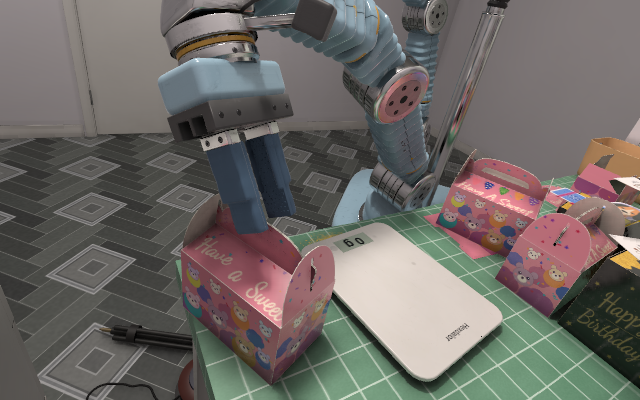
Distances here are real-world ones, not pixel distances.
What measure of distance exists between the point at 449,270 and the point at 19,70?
2.448 m

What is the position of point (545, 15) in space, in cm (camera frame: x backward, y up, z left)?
(-250.8, 133.7, -163.4)

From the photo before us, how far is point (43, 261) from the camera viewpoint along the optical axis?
130.4cm

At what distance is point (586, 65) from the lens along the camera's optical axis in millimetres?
2332

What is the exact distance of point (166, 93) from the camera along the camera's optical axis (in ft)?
0.824

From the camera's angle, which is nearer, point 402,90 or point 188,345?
point 402,90

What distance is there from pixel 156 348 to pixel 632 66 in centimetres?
294.8

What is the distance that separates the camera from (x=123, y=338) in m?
1.071

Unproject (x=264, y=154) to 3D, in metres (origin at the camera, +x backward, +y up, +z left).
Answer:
(-0.304, 0.040, 0.049)

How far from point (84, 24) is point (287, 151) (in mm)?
1391

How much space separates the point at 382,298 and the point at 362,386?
4.17 inches

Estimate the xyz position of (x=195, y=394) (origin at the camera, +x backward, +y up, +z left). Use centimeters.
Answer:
(-55.4, -31.1, 19.9)

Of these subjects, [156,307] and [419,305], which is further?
[156,307]

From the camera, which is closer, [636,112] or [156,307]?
[156,307]

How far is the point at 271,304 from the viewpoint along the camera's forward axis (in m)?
0.291

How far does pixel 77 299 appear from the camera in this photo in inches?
46.82

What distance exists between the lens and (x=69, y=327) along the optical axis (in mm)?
1098

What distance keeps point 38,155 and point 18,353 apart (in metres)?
1.967

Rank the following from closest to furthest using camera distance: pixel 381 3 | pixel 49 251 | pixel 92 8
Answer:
pixel 49 251, pixel 92 8, pixel 381 3

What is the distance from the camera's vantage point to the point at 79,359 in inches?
40.09

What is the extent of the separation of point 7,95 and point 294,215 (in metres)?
1.742

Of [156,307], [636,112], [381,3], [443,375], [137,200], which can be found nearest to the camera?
[443,375]

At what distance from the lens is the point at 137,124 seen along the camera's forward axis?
7.665ft
